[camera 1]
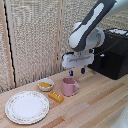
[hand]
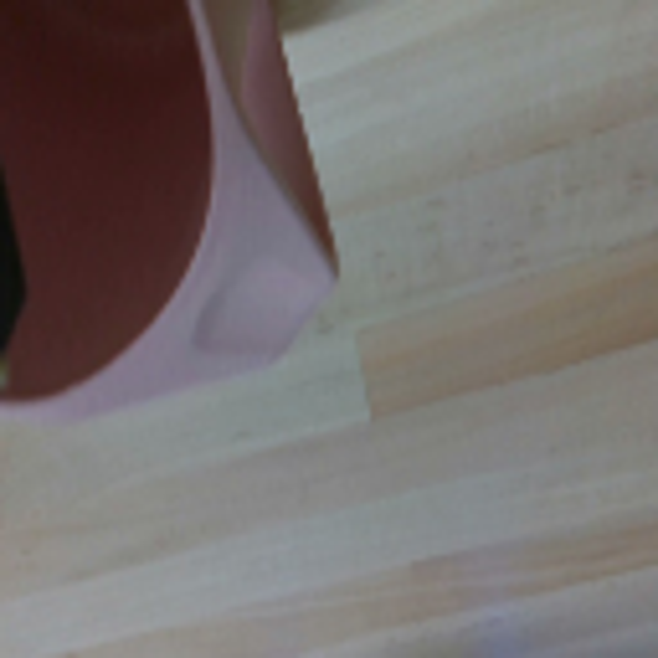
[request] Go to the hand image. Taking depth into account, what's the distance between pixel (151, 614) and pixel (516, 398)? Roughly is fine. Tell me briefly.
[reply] A straight line from pixel (151, 614) to pixel (516, 398) would be 8 inches long.
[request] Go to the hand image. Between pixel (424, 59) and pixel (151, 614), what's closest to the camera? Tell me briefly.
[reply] Weighing pixel (424, 59) against pixel (151, 614) for camera distance, the nearer is pixel (424, 59).
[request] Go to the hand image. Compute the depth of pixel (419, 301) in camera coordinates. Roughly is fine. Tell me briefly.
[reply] The z-distance from the camera to pixel (419, 301) is 9 inches.
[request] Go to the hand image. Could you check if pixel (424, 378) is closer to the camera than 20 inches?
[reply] Yes.
